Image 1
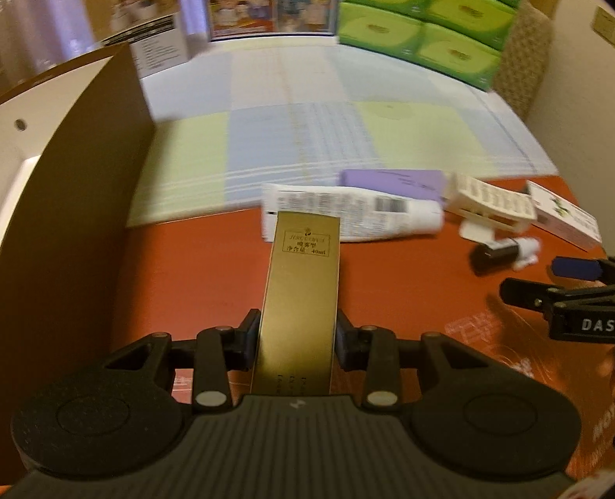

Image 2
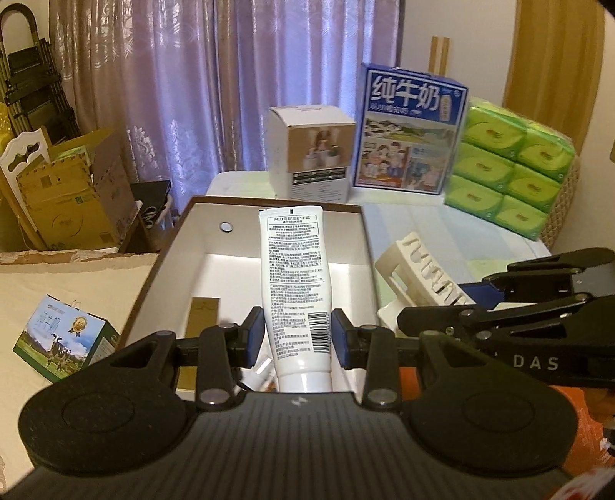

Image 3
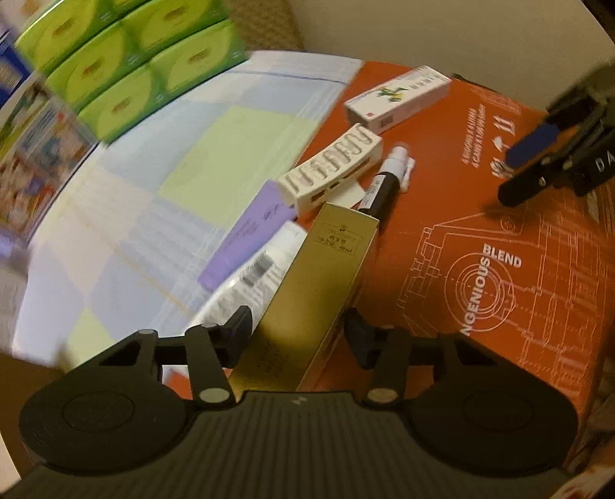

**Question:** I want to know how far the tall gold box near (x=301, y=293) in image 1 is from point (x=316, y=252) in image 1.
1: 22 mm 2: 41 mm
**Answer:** 1

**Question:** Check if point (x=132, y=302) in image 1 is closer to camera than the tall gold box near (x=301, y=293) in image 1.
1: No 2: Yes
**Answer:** 1

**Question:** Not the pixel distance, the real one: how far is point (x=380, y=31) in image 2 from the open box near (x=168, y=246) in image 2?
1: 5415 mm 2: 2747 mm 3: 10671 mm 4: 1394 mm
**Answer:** 4

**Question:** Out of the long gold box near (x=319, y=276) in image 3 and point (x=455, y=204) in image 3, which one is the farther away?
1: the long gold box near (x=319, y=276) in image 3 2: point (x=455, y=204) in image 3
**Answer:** 2

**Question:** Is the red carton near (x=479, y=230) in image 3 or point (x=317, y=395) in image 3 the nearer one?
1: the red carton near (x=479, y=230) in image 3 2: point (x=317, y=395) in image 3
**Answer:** 2

